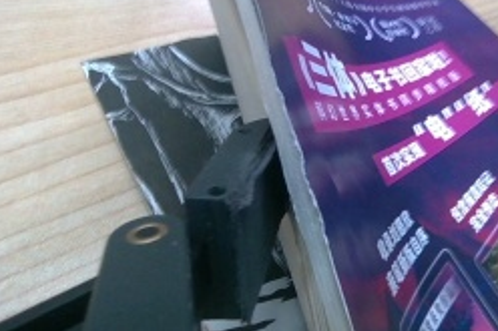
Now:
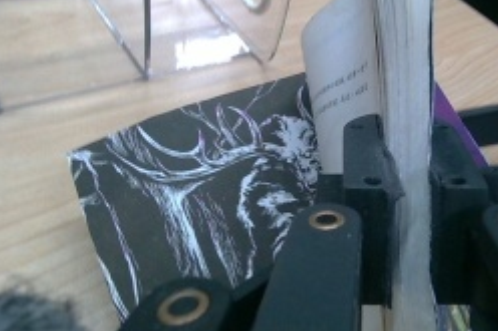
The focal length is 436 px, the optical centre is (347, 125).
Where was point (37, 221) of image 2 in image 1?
out of view
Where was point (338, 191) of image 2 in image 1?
on the gripper
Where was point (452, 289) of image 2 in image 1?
on the gripper
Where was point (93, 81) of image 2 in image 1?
out of view
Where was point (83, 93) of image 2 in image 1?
out of view
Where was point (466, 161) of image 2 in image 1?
on the gripper
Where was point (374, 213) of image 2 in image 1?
on the gripper
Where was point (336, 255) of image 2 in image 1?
on the gripper
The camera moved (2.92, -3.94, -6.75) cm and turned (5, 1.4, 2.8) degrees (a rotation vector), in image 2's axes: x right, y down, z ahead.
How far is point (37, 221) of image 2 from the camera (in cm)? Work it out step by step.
Same point in image 1: out of view, so can't triangulate
Depth ≈ 19.6 cm
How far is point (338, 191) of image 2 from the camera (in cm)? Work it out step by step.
Same point in image 1: it moves with the camera, so can't triangulate
Depth ≈ 8.8 cm
